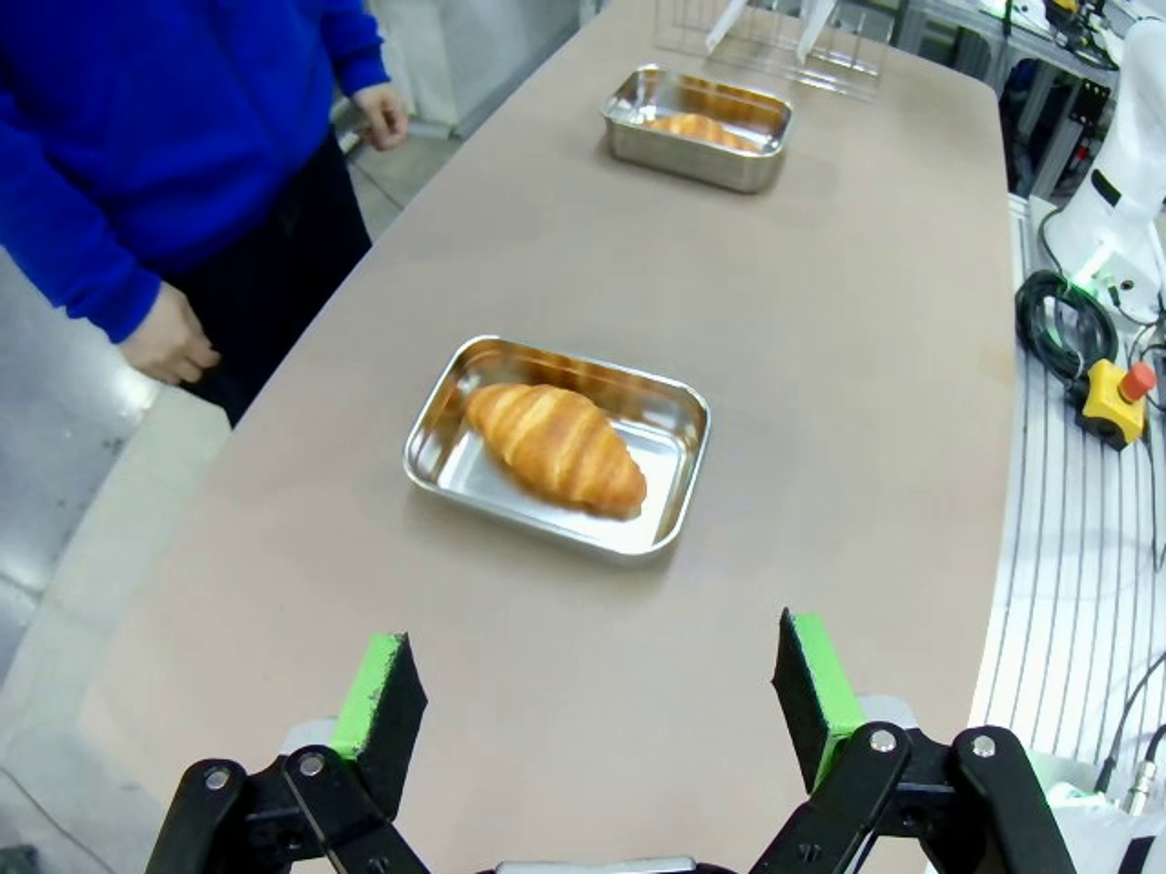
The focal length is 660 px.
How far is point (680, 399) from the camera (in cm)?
44.8
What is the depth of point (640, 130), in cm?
59.1
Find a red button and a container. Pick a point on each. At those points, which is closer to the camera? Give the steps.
Red button: at (1139, 381), depth ≈ 54.9 cm
Container: at (658, 414), depth ≈ 47.0 cm
Comparison: 47.0 < 54.9
Closer: container
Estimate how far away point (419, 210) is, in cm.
61.2
